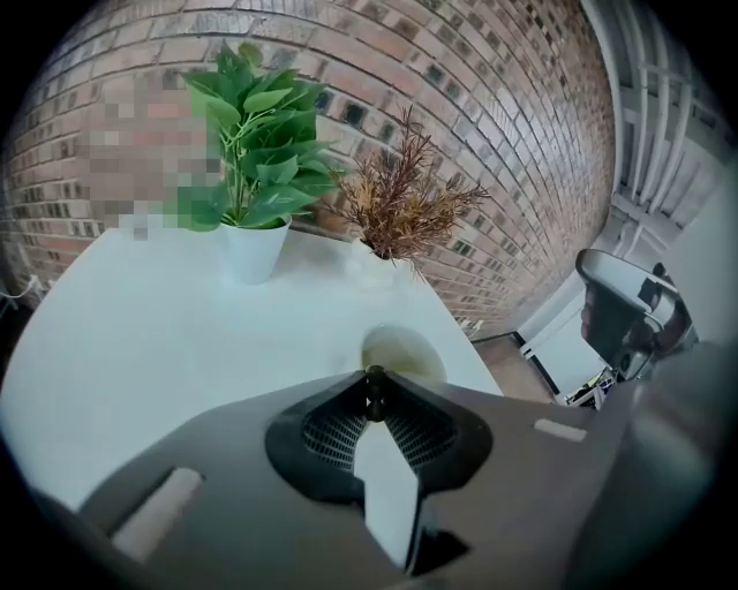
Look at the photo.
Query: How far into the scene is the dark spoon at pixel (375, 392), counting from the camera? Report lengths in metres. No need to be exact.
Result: That's 0.10 meters.
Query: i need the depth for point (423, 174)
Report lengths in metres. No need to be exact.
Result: That's 0.39 meters.
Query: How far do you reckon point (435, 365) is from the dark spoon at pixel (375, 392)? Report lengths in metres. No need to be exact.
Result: About 0.21 meters.
